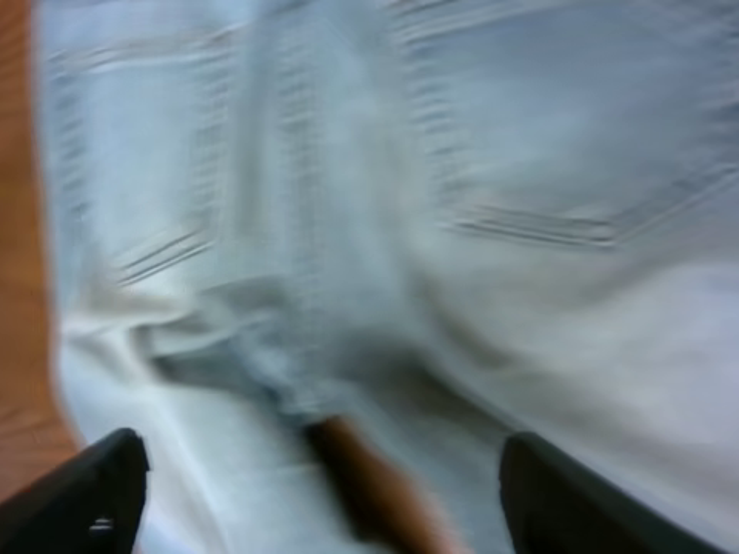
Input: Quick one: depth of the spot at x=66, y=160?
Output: Depth: 303 millimetres.
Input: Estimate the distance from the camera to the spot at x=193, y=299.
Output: I'd say 284 millimetres.
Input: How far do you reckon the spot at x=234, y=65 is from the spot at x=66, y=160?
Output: About 134 millimetres, straight-line.
